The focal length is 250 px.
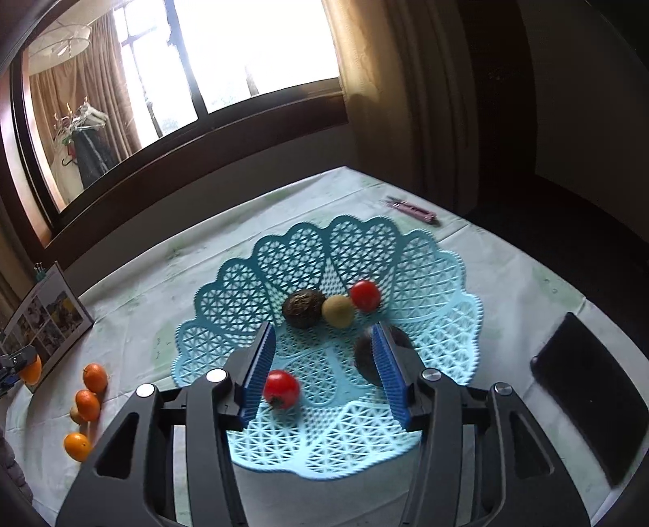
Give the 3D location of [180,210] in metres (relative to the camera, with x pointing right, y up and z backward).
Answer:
(-0.424, 0.167, -0.651)

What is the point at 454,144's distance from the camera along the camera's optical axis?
0.741 meters

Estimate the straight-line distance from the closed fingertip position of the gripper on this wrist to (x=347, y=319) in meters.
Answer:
0.067

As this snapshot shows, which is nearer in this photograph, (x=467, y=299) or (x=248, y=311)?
(x=467, y=299)

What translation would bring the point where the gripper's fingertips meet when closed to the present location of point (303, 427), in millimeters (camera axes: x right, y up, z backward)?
(-13, -68, -7)

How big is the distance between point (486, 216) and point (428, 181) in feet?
2.660

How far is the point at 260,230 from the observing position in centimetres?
37.9

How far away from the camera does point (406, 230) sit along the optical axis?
294 millimetres

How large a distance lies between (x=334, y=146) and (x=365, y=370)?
77.2cm

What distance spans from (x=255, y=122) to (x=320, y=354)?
2.269ft

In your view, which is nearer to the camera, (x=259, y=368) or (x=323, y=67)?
(x=259, y=368)

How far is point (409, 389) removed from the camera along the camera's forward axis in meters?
0.071

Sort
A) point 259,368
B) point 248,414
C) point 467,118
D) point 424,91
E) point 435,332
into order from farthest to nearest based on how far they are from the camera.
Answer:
point 467,118 → point 424,91 → point 435,332 → point 259,368 → point 248,414

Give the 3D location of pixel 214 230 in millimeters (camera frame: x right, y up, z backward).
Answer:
(-194, 66, -422)

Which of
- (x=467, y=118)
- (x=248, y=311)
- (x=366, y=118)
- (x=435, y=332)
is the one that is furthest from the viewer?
(x=467, y=118)

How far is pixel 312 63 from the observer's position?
687 millimetres

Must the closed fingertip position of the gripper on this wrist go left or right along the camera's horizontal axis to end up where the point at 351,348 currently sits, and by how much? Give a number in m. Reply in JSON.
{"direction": "right", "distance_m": 0.022}

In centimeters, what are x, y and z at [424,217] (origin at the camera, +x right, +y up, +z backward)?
(13.2, 6.3, -29.8)

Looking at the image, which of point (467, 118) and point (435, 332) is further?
point (467, 118)

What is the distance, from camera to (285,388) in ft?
0.490

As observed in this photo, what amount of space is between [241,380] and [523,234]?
1611 mm

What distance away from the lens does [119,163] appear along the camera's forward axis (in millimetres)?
574

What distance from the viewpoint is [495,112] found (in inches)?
38.35

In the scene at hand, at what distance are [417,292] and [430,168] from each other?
71.9 centimetres

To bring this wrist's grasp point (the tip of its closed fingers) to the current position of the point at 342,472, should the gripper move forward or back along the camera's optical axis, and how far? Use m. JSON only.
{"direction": "back", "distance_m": 0.051}

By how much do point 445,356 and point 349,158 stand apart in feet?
2.593

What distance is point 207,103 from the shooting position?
0.622 meters
